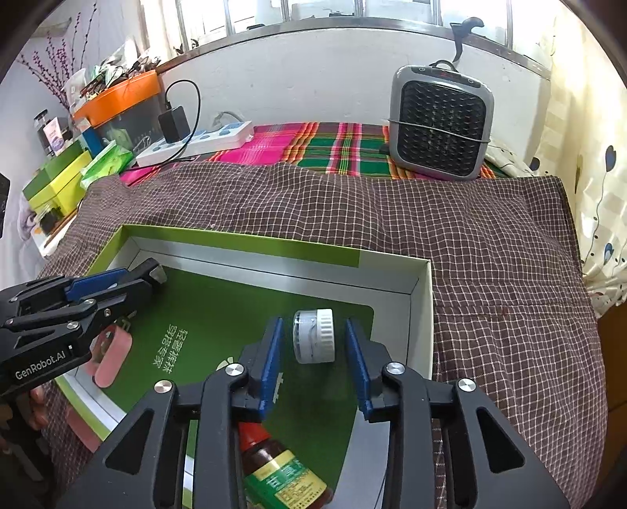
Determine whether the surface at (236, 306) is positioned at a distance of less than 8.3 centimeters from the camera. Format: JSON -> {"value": false}
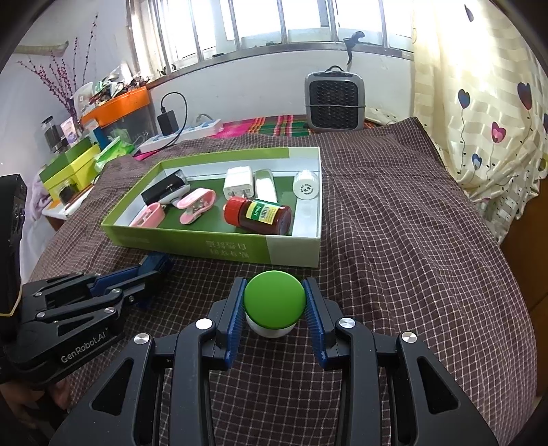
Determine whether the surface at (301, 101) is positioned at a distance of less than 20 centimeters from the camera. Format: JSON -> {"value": false}
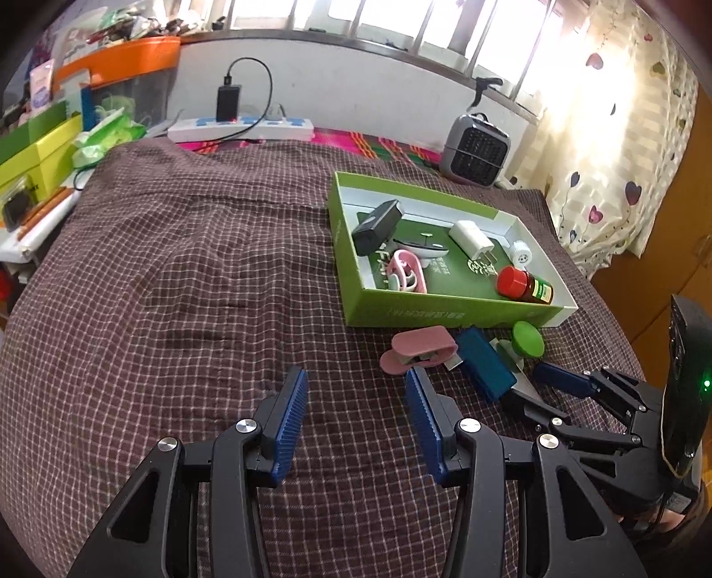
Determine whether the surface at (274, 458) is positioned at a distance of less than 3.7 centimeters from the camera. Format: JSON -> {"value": false}
